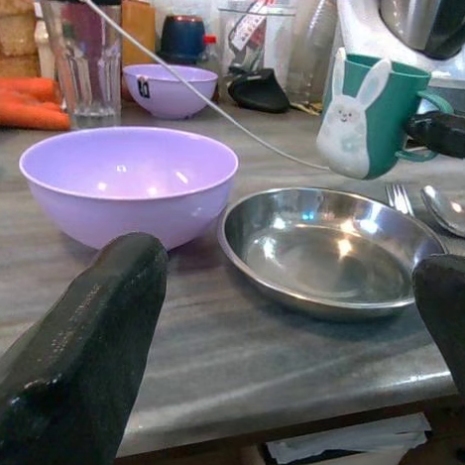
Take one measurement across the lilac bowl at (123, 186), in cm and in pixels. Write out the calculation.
True size: about 12.0 cm
Opposite edges: (28, 186), (230, 188)
Apparent size = sqrt((230 - 28)^2 + (188 - 186)^2) = 202 px
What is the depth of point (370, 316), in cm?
23.3
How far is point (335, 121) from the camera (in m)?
0.332
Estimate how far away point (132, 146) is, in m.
0.333
